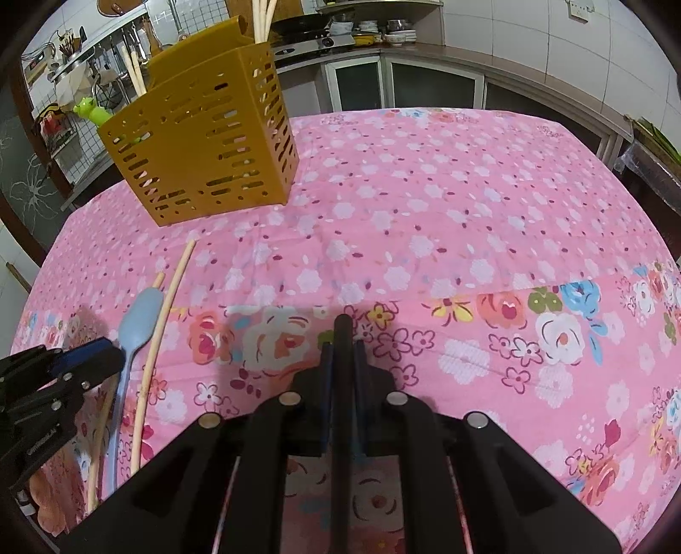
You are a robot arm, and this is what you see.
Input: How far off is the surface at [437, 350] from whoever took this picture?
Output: 0.120 meters
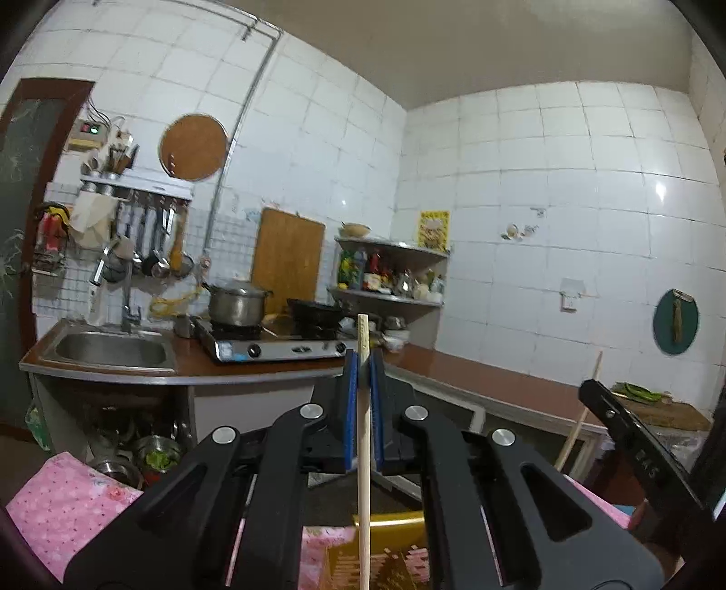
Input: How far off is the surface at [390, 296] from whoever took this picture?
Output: 1.656 meters
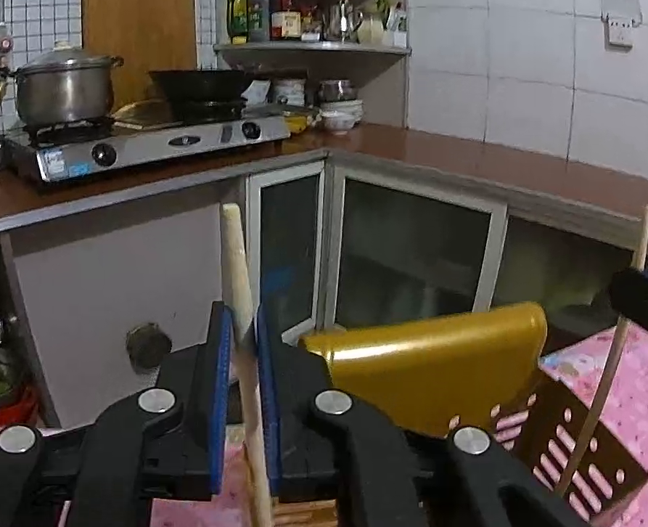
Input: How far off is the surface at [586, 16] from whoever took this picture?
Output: 1.124 meters
